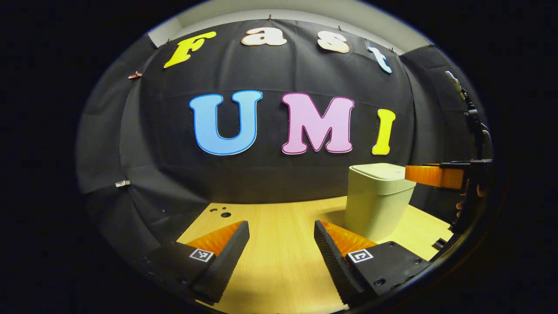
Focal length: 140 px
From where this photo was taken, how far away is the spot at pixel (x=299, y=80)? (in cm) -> 54.2 centimetres.
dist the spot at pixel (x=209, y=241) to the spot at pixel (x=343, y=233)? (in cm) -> 12.3 centimetres.
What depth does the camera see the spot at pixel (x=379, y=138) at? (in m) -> 0.577 metres.
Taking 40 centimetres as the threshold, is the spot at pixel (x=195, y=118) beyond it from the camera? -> Yes.
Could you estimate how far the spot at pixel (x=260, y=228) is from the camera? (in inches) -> 20.9 inches.
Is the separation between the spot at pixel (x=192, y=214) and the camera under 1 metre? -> Yes.
